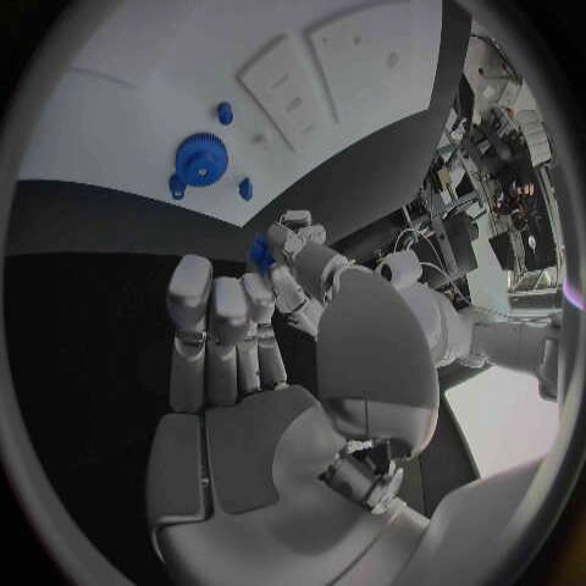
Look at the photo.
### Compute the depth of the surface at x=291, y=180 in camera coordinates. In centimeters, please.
Depth: 25.2 centimeters.

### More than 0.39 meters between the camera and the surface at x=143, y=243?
No.

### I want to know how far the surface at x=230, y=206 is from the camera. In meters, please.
Estimated at 0.256 meters.

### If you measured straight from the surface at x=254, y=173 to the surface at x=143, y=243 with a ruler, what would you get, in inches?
Estimated: 9.0 inches.

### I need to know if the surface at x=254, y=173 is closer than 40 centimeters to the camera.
Yes.

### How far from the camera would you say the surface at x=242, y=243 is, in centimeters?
The camera is 40.9 centimeters from the surface at x=242, y=243.

